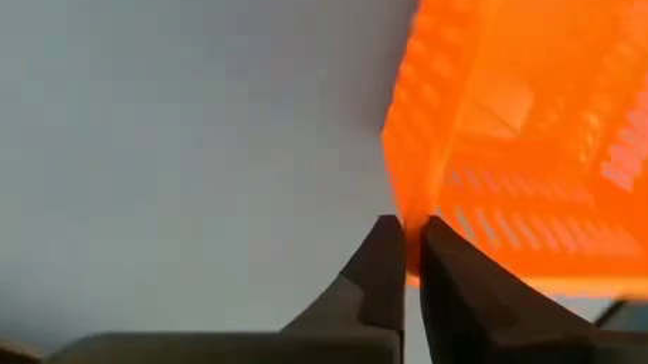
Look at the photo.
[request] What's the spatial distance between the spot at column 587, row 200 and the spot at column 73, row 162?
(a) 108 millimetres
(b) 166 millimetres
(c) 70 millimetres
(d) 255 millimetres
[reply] (b)
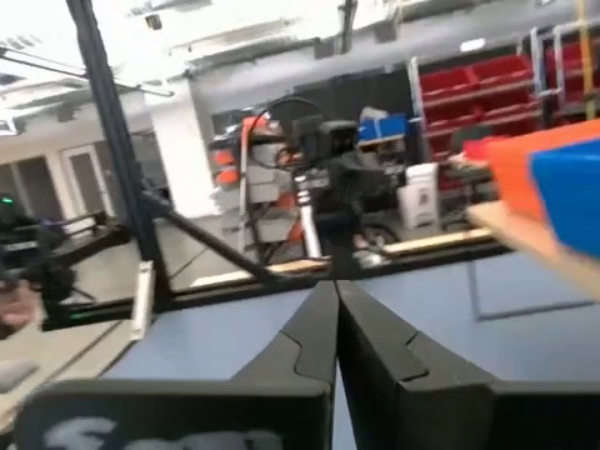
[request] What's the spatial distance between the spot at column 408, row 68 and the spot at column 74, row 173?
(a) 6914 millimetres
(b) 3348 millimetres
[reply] (b)
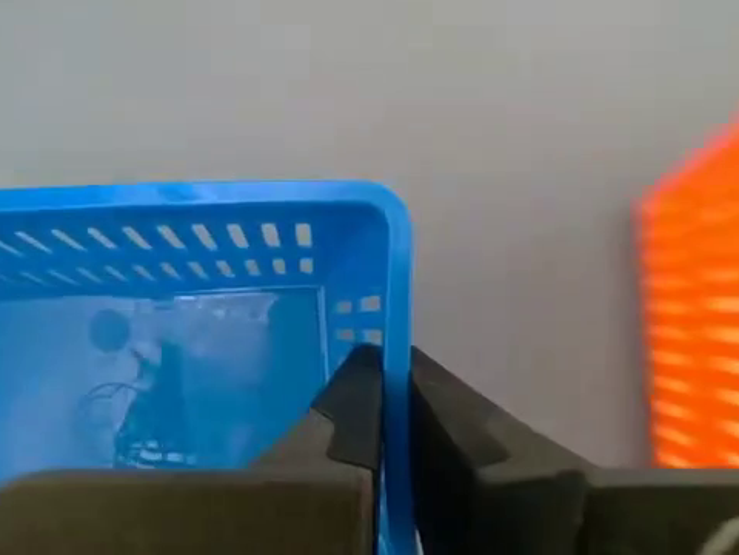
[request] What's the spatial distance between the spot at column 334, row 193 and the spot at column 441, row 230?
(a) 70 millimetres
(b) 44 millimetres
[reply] (a)
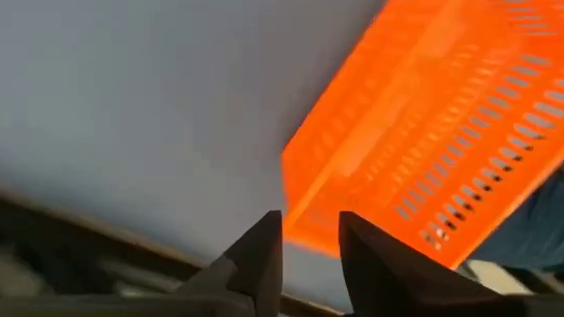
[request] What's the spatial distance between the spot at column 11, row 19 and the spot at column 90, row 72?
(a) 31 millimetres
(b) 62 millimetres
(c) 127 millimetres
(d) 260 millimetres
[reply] (a)
